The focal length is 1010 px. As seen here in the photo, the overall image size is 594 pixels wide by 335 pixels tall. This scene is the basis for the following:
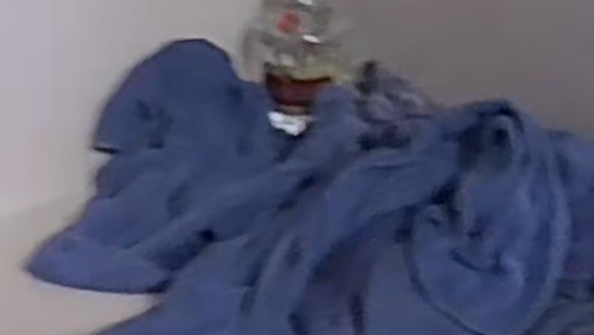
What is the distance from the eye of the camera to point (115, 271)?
2.535ft

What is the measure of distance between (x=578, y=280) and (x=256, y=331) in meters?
0.224

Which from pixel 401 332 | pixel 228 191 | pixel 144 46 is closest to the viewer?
pixel 401 332

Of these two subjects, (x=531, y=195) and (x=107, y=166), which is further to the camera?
(x=107, y=166)

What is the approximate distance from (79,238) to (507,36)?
0.422 metres

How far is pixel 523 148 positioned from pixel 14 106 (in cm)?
43.1

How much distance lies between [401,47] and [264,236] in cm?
32.5

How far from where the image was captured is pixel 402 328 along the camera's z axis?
680mm

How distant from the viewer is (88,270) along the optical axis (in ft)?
2.553

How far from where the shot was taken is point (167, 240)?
782 mm

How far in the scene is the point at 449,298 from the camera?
0.688 metres

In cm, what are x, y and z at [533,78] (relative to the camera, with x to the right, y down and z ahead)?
(21.3, -8.1, 90.8)

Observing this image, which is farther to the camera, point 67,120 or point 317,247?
point 67,120

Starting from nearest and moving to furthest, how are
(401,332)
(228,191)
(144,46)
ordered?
(401,332) → (228,191) → (144,46)

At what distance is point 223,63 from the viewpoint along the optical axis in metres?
0.937

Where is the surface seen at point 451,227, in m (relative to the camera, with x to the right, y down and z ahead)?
(0.107, 0.042, 0.697)

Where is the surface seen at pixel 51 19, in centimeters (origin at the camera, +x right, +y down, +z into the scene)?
(-21.2, -12.8, 86.9)

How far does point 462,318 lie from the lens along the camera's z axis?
2.231ft

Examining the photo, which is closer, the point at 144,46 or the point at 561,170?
the point at 561,170

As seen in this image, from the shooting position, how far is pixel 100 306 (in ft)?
2.446

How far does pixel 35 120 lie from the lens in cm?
86.6

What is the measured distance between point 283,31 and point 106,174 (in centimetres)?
20.3

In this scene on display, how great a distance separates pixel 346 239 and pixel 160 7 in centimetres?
30.7
